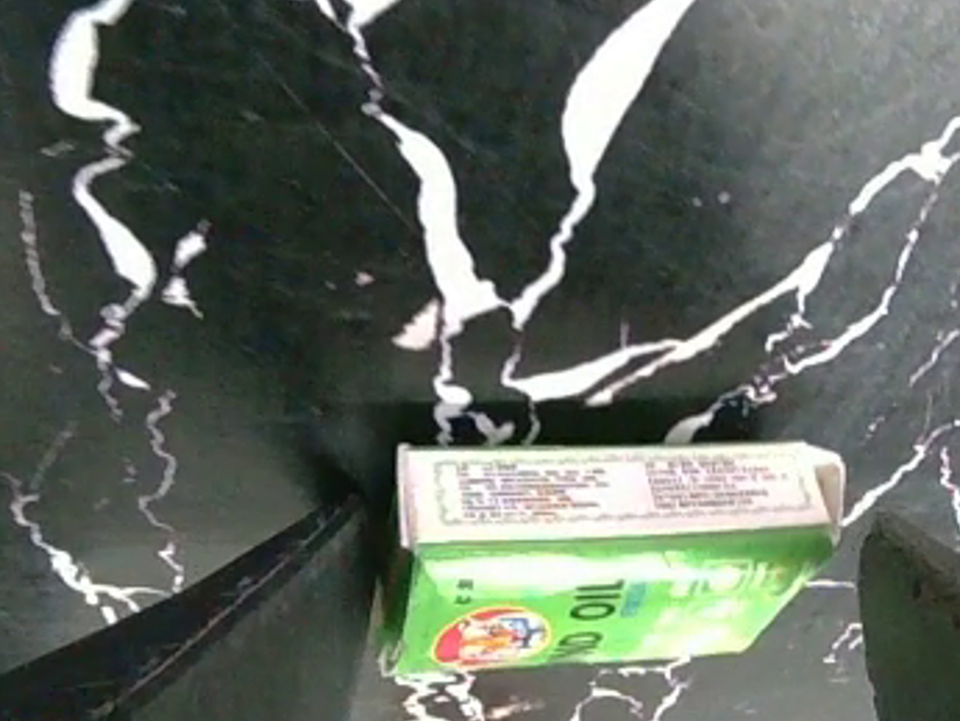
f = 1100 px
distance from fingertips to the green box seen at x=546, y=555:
2 cm
